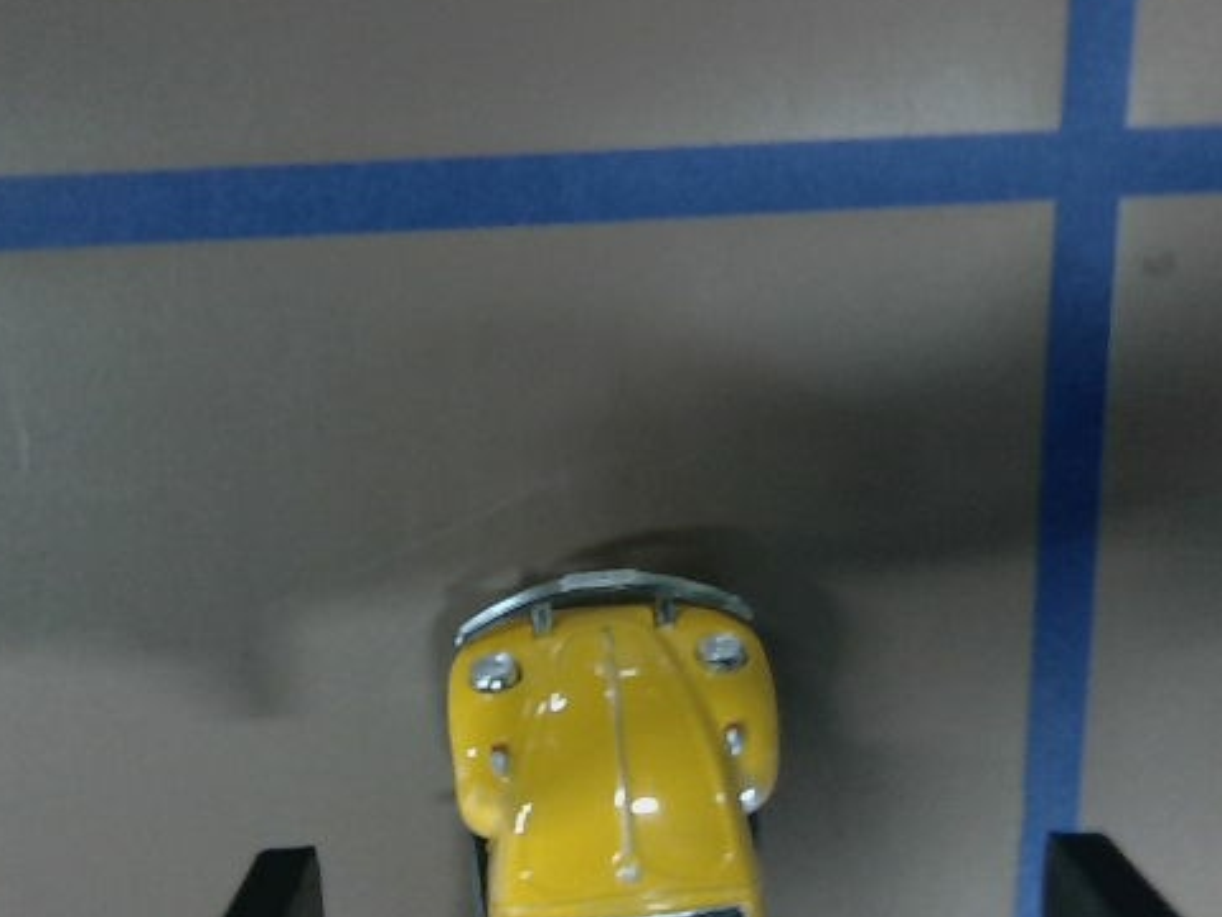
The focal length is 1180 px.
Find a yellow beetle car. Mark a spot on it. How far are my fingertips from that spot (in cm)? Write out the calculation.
Where the fingertips would meet: at (672, 876), depth ≈ 16.0 cm
Yellow beetle car: at (611, 692), depth ≈ 16.8 cm
Forward = object depth - fingertip depth = 16.8 - 16.0 = 0.8 cm
Right of the fingertips ≈ -0.8 cm
Down from the fingertips ≈ -2.4 cm
Distance = sqrt(forward^2 + right^2 + down^2) = sqrt(0.8^2 + (-0.8)^2 + (-2.4)^2) = 2.7 cm
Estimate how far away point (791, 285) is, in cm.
17.6
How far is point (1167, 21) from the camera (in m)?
0.170
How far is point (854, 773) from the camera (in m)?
0.198
